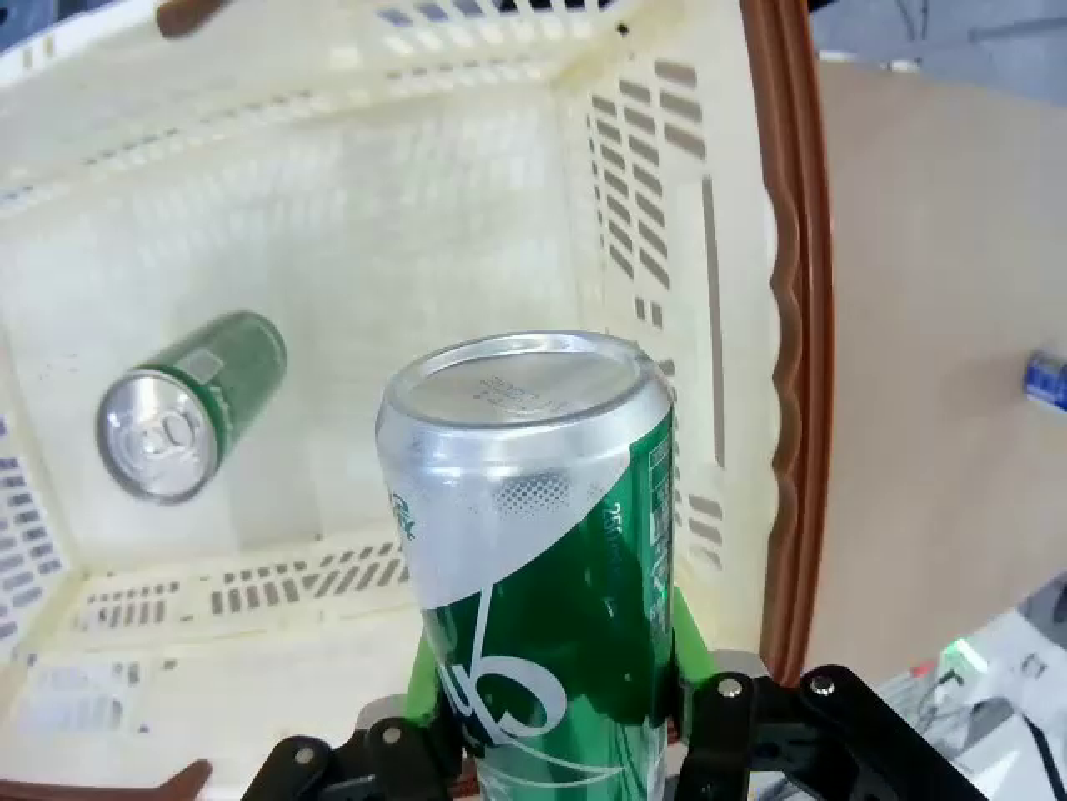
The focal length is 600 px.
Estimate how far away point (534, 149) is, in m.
0.308
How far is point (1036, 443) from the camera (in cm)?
56.1
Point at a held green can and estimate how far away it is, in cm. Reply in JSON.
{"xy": [537, 534], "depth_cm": 8.3}
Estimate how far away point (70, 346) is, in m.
0.281
